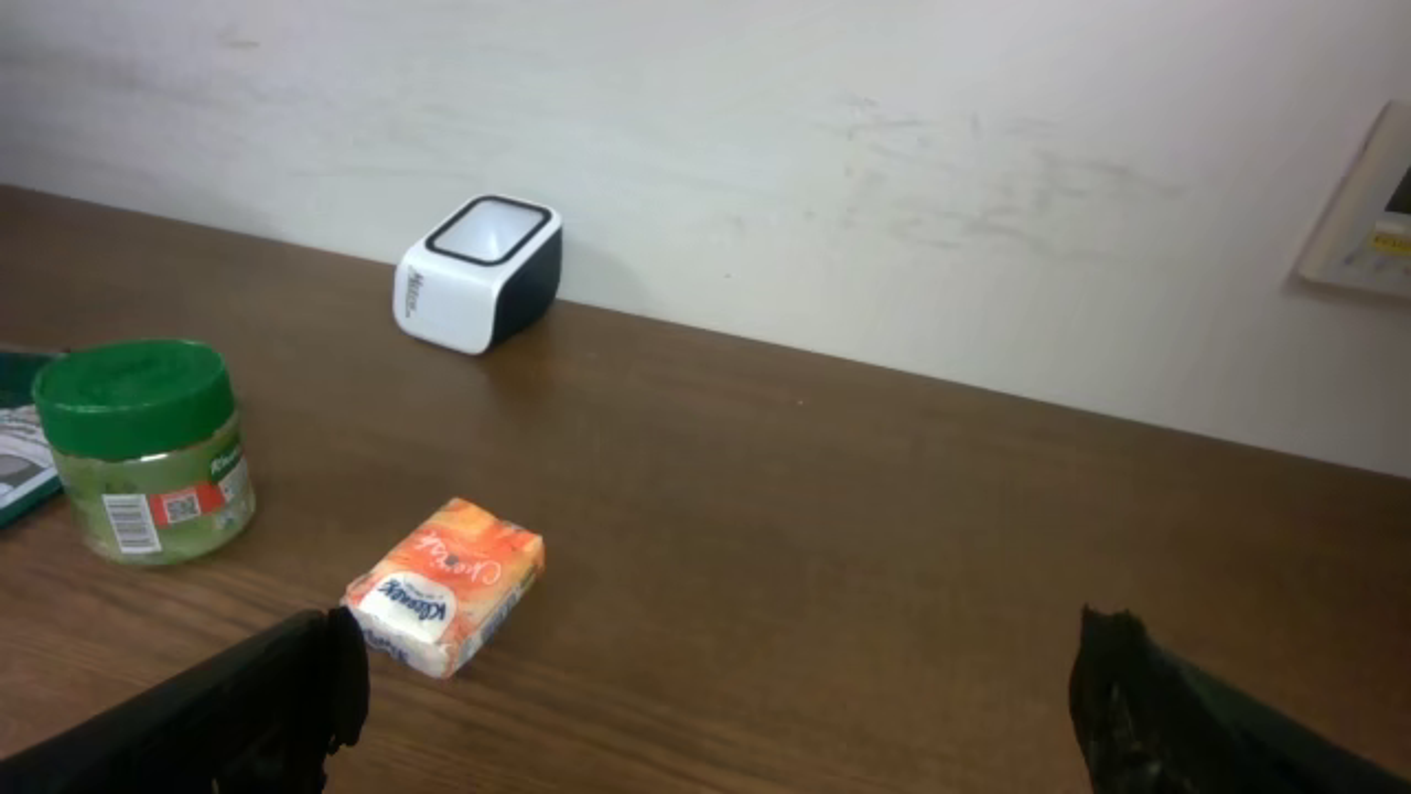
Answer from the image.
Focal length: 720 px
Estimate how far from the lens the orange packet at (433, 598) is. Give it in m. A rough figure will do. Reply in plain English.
The distance between the lens and the orange packet at (433, 598) is 0.29 m.
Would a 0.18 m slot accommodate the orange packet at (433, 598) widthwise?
yes
